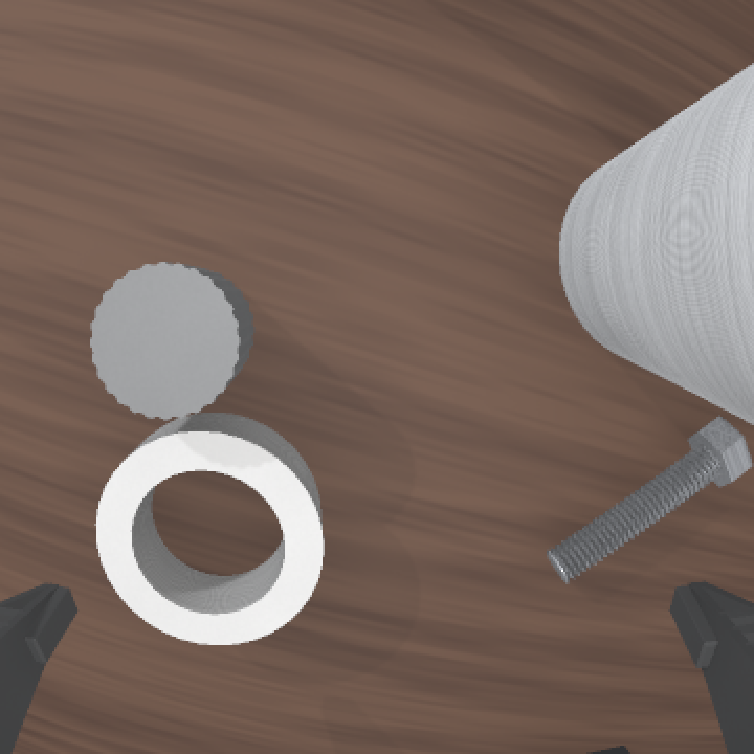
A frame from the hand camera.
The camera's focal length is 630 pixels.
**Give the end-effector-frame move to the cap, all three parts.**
3cm left, 4cm up, 3cm forward

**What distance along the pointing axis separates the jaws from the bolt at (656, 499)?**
5cm

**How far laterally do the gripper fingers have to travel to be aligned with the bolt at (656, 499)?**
7cm right

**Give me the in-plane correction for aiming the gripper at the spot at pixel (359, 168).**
0cm left, 6cm up

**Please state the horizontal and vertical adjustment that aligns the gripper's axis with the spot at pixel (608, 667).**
6cm right, 7cm down

